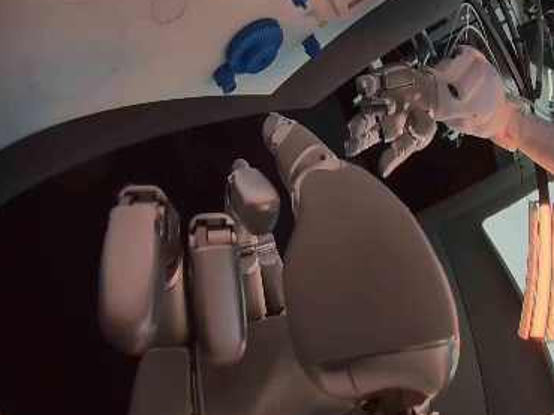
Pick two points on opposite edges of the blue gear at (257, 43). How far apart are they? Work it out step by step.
Actual size ~ 5.6 cm
Opposite edges: (232, 70), (277, 24)
Size in the image = sqrt((277 - 232)**2 + (70 - 24)**2) = 64 px
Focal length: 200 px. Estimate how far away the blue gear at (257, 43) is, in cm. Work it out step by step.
Depth = focal length * actual size / size in the image = 200 * 5.6 / 64 = 17.5 cm
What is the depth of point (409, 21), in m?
0.364
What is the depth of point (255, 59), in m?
0.175
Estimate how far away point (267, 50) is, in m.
0.174
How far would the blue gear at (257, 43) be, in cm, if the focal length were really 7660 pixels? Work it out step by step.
Depth = focal length * actual size / size in the image = 7660 * 5.6 / 64 = 670.2 cm
